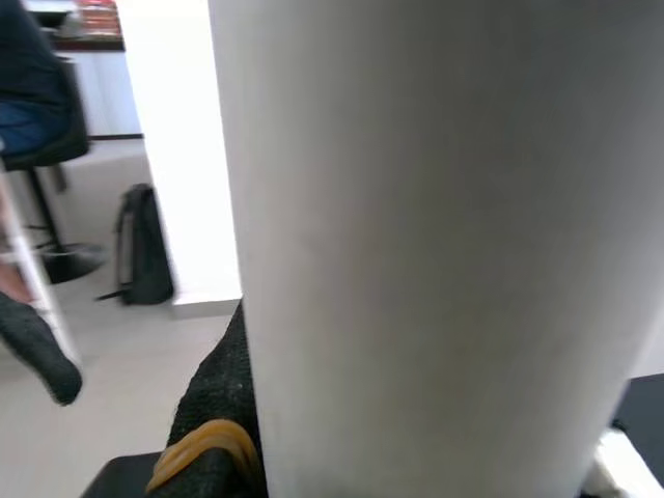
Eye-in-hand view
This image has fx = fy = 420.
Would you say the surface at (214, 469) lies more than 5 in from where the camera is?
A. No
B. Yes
A.
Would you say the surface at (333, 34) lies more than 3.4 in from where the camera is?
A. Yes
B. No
B.
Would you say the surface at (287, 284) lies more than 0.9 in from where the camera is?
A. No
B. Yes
B.
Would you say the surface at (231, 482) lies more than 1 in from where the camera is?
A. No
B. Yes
B.
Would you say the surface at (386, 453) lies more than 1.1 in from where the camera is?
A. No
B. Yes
B.
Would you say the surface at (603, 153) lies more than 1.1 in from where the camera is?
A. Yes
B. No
A.
